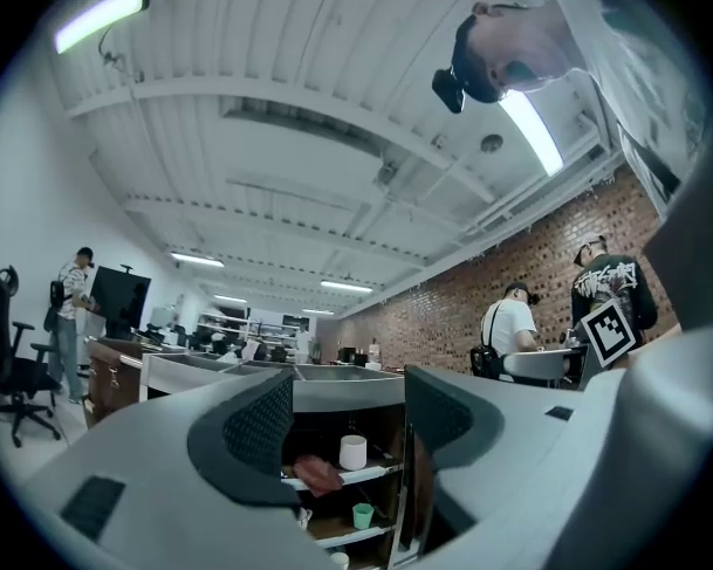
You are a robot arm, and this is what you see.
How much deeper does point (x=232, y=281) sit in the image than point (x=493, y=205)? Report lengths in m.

Subtracting the depth of point (x=493, y=205) from that of point (x=232, y=281) gives 2.36m.

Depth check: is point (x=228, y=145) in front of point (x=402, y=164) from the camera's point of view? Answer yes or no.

Yes.

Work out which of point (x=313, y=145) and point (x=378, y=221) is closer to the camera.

Point (x=313, y=145) and point (x=378, y=221) differ in depth, and the closer of them is point (x=313, y=145).

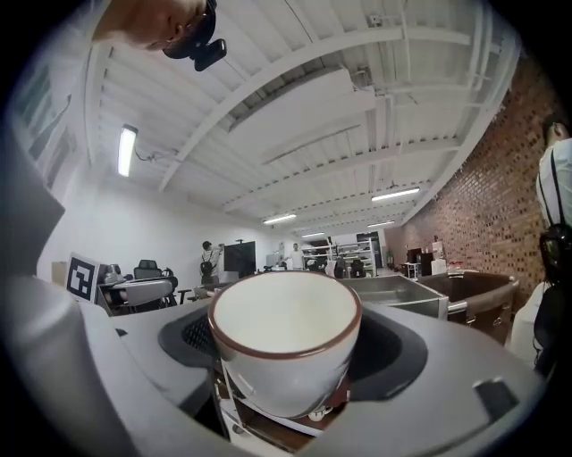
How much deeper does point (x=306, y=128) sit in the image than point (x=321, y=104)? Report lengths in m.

Subtracting the depth of point (x=321, y=104) from that of point (x=306, y=128) gives 0.28m.

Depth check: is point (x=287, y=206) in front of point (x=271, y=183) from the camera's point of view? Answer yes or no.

No.

